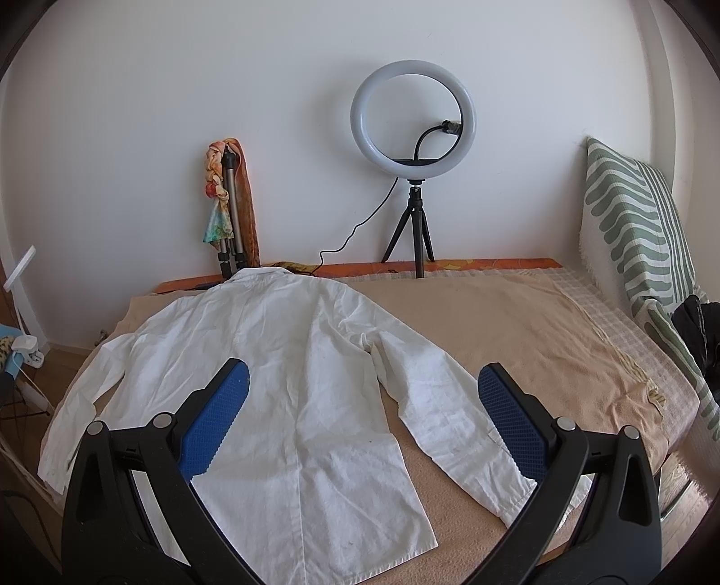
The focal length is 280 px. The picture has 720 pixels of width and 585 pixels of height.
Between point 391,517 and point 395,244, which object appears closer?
point 391,517

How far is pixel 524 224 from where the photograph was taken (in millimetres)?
666

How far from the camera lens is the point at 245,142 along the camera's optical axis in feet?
1.686

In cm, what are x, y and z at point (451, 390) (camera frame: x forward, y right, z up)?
(31.3, 11.0, -12.8)

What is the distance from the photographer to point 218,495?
189mm

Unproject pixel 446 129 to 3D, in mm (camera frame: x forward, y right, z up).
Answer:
(496, 177, 325)

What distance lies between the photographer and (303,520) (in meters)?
0.183

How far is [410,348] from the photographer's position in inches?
14.11

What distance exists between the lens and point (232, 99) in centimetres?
45.8

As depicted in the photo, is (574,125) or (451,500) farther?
(574,125)

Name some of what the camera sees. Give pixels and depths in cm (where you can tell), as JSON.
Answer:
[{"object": "green-patterned pillow", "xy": [639, 225]}, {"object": "colourful scarf", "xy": [223, 205], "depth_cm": 51.7}, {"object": "tripod", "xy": [417, 218], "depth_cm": 57.7}]

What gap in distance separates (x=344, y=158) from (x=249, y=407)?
0.506 metres

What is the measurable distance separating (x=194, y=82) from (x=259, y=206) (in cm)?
36.1

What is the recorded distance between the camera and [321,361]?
359 mm

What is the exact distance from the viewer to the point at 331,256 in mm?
670

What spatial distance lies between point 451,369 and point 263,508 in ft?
0.915

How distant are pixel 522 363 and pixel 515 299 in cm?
18.7

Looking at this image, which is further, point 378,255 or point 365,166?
point 378,255
